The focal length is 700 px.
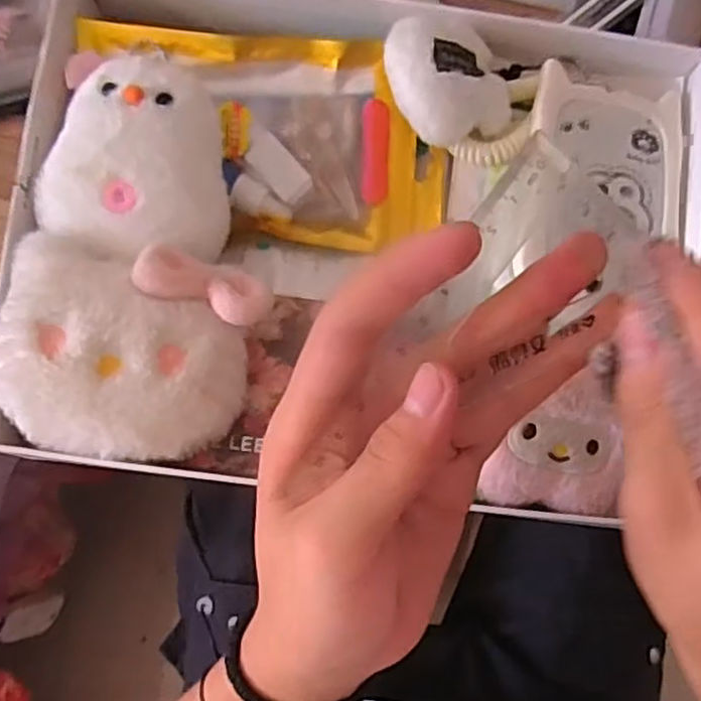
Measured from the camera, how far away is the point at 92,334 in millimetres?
300

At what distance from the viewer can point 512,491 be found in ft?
0.96

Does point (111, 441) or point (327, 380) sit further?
point (111, 441)

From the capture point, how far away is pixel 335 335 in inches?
7.69

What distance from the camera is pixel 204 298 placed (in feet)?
1.02

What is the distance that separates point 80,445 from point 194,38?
206 mm

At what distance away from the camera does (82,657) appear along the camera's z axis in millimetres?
1029

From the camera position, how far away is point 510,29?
14.12 inches

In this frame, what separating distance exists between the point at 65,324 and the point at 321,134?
0.15 m

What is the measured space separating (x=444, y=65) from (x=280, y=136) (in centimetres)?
8.5

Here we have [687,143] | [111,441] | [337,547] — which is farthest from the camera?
[687,143]

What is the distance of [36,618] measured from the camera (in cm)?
84.3

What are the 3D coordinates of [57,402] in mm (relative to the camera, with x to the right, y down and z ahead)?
(-117, 24, 295)

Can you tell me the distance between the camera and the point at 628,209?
33.8cm

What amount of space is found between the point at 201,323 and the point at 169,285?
0.02 meters

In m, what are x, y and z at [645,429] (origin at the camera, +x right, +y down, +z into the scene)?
(0.085, 0.023, 0.194)

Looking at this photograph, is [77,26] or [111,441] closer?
[111,441]

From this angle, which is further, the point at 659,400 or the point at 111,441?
the point at 111,441

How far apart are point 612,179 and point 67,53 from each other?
0.852 ft

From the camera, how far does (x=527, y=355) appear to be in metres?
0.20

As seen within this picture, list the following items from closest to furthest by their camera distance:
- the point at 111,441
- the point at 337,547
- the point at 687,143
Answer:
the point at 337,547 < the point at 111,441 < the point at 687,143

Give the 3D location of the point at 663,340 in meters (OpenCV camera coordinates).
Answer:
(0.085, -0.002, 0.186)
